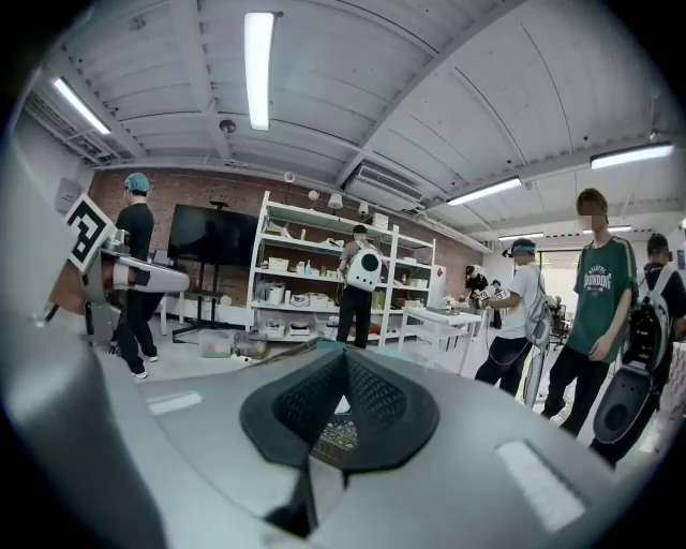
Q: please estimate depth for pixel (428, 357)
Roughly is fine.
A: roughly 83 inches
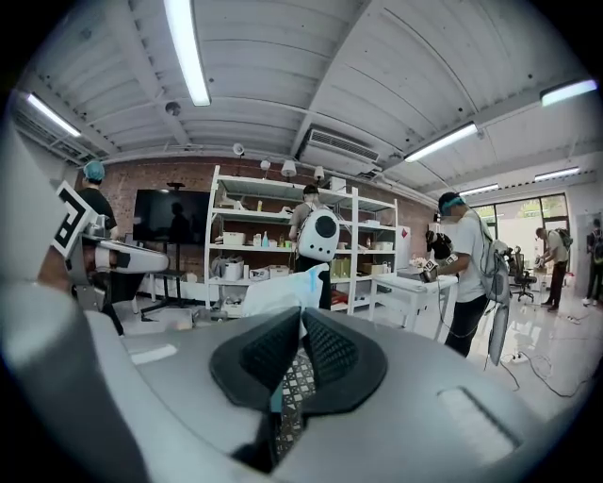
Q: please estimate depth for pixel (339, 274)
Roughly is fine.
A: roughly 78 inches
